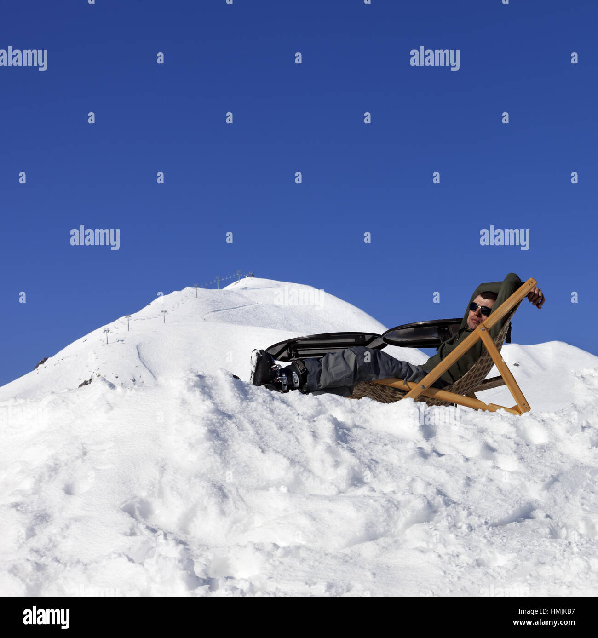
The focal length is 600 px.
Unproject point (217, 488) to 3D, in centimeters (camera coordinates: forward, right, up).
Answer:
(296, -40, -84)

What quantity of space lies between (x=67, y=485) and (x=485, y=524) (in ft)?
6.78

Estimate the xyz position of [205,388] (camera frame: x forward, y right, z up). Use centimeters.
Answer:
(388, -61, -45)

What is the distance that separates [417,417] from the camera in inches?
150

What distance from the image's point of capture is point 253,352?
4.89 meters

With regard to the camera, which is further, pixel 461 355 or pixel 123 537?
pixel 461 355

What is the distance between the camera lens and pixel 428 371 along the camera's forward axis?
5.12 metres

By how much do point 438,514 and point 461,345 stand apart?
2182 millimetres

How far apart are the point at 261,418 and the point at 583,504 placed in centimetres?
182

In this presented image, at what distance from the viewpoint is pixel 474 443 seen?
11.8ft

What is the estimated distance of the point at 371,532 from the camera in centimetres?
266

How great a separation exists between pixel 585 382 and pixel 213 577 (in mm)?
4120

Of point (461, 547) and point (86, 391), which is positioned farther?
point (86, 391)

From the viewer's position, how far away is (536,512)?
2977 mm

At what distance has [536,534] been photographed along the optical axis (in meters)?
2.75

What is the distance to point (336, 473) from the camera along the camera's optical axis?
312cm

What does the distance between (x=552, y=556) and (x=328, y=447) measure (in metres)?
1.26

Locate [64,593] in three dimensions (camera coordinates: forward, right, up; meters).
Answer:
(2.34, -0.92, -1.07)

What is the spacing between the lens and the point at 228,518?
279 cm

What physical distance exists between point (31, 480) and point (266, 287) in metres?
55.6

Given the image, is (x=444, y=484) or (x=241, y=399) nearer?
(x=444, y=484)
